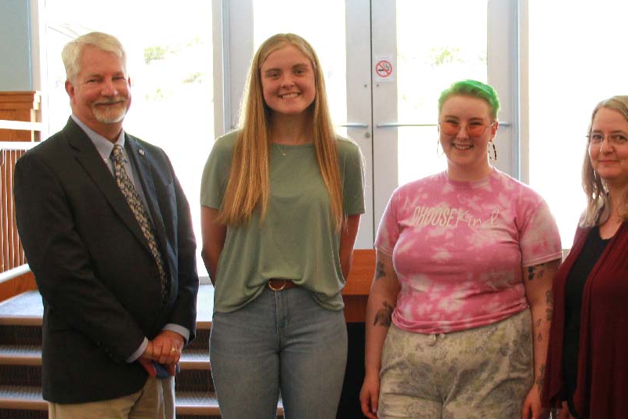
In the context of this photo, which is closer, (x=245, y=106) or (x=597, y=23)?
(x=245, y=106)

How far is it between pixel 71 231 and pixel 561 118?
4721 mm

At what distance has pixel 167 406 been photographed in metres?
2.12

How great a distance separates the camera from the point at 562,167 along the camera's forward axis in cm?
586

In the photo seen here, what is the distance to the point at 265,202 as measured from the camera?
1.94m

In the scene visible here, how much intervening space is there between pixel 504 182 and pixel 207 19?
415 cm

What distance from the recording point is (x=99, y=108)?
1943 mm

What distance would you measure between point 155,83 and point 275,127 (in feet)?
13.4

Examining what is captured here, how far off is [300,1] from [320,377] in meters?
4.17

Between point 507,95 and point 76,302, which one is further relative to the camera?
point 507,95

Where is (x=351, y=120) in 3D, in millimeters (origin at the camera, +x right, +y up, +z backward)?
(270, 645, -5668)

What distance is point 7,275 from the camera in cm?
477

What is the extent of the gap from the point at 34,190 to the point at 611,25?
5.23 meters

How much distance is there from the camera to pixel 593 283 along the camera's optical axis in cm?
171

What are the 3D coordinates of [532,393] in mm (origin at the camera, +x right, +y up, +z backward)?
(525, -444, -1858)

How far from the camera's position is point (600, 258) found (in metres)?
1.74

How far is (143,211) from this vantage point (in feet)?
6.59

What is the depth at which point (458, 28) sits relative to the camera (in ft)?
18.5

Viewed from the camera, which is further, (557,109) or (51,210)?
(557,109)

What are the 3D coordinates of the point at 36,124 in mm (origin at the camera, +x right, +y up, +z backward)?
(-1809, 558, -5291)

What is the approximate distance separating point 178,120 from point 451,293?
434 cm
